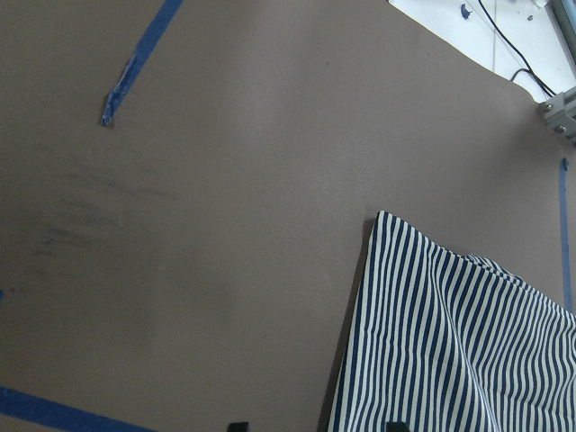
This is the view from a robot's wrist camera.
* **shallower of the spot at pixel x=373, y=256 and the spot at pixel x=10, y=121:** The spot at pixel x=10, y=121
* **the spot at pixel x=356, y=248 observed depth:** 290 mm
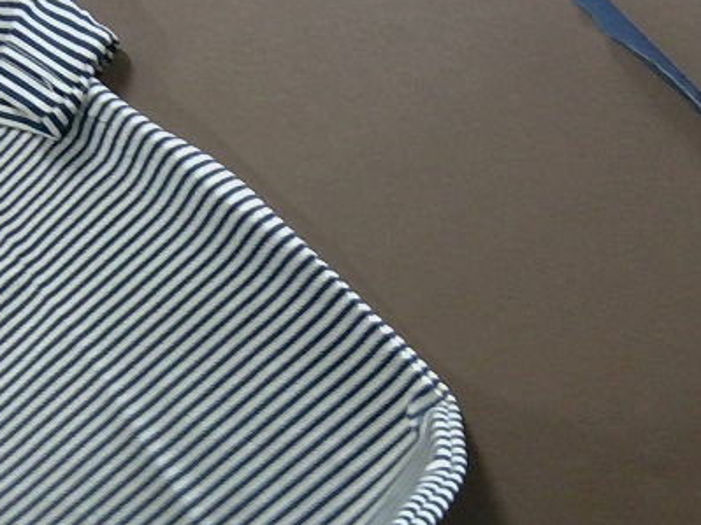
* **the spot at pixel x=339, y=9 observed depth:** 354 mm
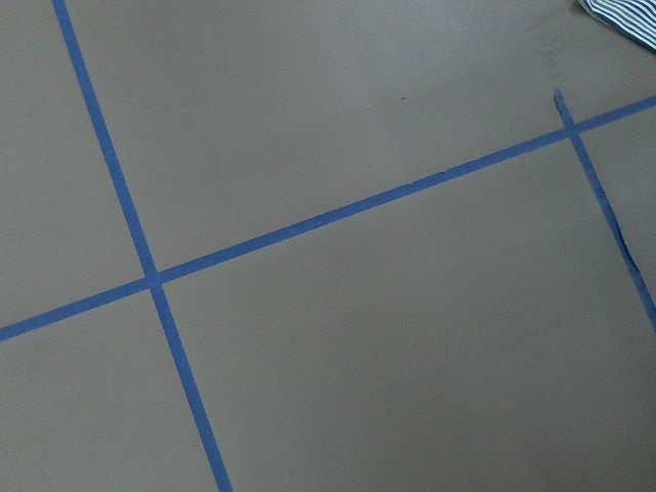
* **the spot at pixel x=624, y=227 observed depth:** 442 mm
